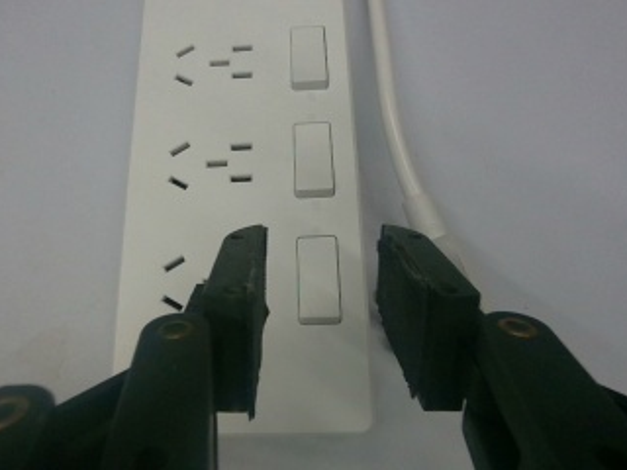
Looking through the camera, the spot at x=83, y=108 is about 19 centimeters away.
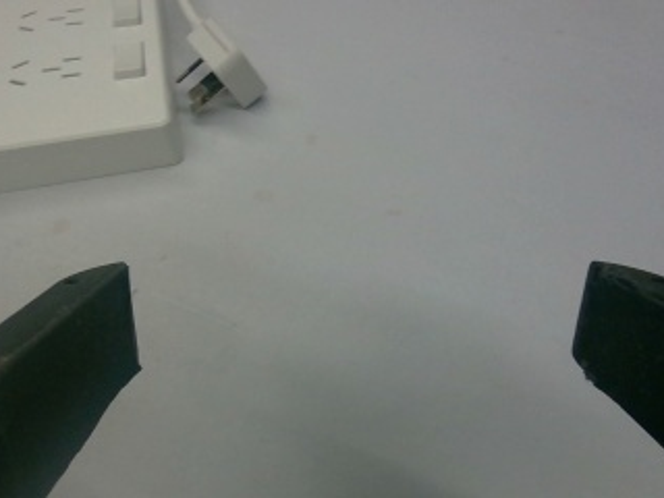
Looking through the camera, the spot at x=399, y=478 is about 15 centimeters away.
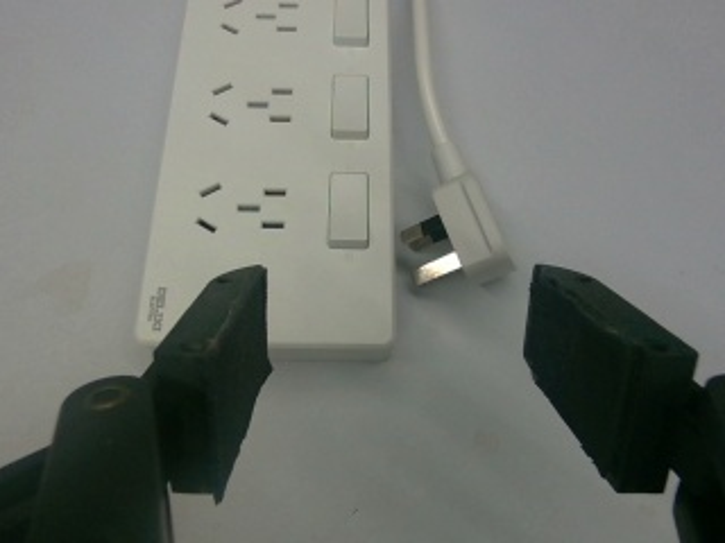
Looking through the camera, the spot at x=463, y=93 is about 22 centimeters away.
